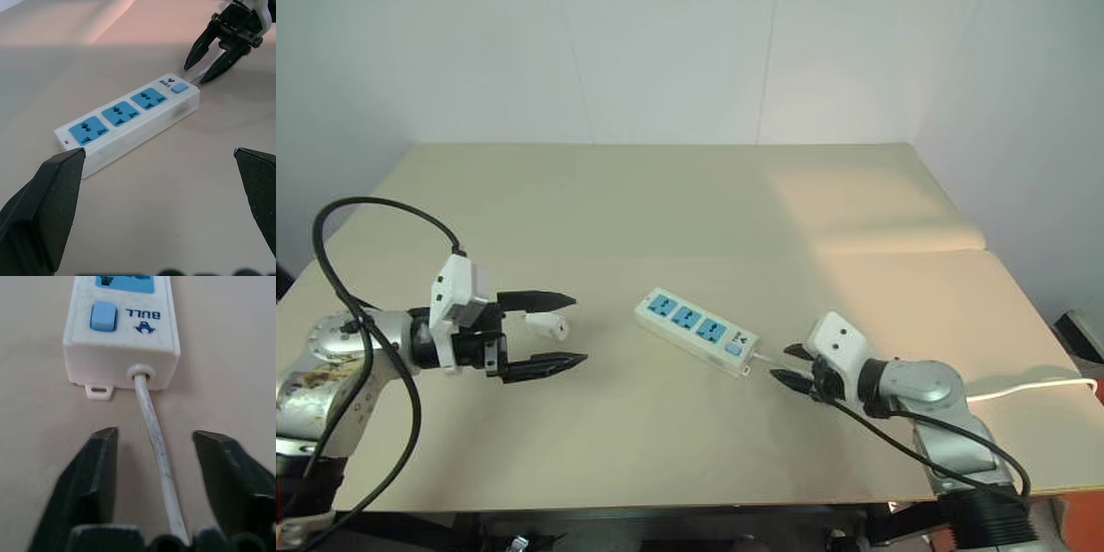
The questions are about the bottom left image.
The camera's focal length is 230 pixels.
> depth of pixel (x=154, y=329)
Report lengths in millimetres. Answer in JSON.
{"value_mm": 128}
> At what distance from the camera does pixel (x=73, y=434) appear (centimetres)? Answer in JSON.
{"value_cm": 13.4}
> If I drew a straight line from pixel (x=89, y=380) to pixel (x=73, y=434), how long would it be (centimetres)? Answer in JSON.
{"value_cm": 3.3}
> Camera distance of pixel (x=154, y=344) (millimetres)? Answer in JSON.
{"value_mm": 123}
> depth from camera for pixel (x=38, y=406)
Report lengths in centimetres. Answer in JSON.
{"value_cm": 13.8}
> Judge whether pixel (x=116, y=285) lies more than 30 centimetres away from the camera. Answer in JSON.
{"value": false}
